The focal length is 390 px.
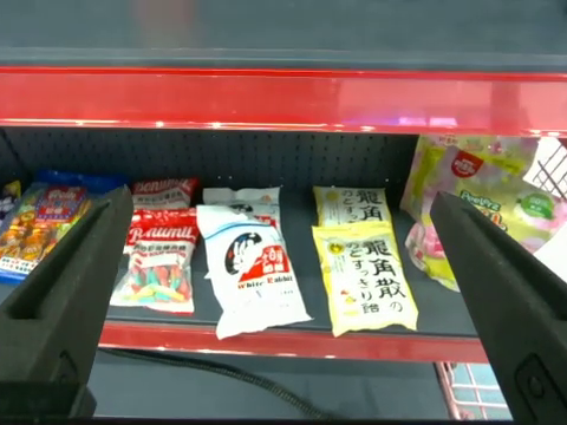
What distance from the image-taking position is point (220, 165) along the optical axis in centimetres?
69.4

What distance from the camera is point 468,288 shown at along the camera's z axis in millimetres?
109

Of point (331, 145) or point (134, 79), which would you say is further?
point (331, 145)

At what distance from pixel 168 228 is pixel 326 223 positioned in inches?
10.35

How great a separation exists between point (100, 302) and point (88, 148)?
0.649 m

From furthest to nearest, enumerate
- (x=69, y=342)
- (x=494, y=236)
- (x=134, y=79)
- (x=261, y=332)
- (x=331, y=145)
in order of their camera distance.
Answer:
(x=331, y=145)
(x=261, y=332)
(x=134, y=79)
(x=494, y=236)
(x=69, y=342)

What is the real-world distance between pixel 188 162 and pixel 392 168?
0.362 metres

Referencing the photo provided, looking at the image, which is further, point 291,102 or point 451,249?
point 291,102

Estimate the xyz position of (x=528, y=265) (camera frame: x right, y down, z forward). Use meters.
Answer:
(0.058, 0.012, 0.095)

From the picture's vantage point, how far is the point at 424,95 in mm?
255

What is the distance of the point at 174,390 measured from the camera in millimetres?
833

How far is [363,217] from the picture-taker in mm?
670

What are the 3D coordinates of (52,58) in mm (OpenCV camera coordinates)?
(-154, -103, 249)

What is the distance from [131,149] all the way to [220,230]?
234 mm

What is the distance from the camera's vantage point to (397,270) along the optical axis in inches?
23.83

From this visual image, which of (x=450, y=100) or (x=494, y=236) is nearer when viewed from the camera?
(x=494, y=236)

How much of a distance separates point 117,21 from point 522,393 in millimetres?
328

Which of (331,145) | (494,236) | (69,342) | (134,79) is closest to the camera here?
(69,342)

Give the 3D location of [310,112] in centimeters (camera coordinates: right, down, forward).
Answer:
(1.7, -6.5, 25.7)

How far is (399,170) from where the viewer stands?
70.4cm

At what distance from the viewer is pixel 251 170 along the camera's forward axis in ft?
2.304

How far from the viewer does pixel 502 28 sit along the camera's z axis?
285 millimetres

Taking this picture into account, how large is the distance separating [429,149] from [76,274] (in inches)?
23.76
